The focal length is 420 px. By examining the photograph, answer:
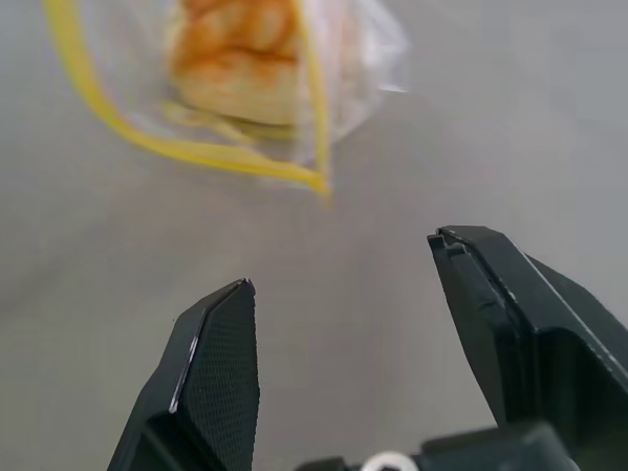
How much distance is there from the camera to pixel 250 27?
0.586 ft

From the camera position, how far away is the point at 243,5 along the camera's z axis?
174 millimetres

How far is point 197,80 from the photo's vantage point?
0.177 metres

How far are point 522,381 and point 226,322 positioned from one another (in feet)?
0.178

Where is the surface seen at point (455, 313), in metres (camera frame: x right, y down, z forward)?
(0.026, 0.014, 0.078)

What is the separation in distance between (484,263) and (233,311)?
5.2cm

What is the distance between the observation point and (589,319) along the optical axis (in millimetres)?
60

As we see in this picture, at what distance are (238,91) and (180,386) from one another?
14.5 cm

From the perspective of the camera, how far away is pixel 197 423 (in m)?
0.064

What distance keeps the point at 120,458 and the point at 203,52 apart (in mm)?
164

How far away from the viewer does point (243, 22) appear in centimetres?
17.7

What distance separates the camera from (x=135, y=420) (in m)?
0.062

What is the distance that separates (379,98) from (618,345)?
176 millimetres

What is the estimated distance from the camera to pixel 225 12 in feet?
0.575

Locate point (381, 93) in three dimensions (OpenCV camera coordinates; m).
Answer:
(0.034, -0.072, 0.212)

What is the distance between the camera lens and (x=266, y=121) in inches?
7.19

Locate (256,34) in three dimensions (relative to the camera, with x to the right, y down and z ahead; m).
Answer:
(-0.025, -0.088, 0.179)
